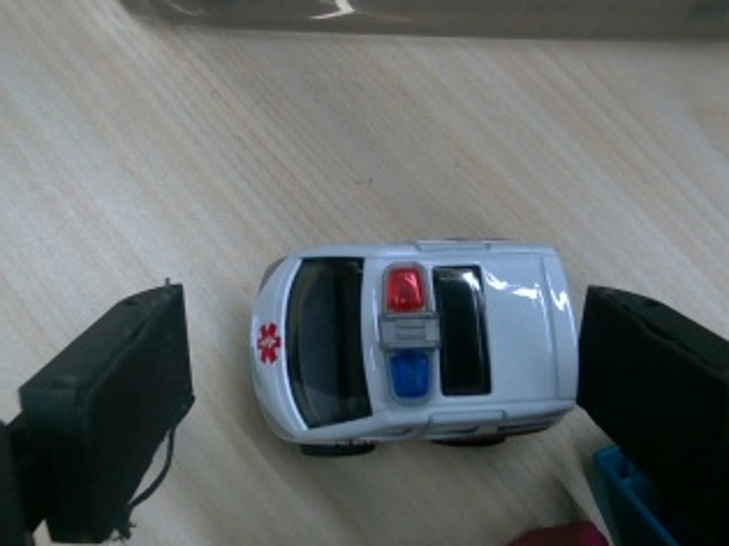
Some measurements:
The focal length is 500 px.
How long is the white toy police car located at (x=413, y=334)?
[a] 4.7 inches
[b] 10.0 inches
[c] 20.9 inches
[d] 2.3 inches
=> [d] 2.3 inches
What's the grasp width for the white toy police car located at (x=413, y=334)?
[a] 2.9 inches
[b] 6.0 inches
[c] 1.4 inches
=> [c] 1.4 inches
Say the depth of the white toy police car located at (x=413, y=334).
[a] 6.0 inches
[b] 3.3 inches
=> [b] 3.3 inches
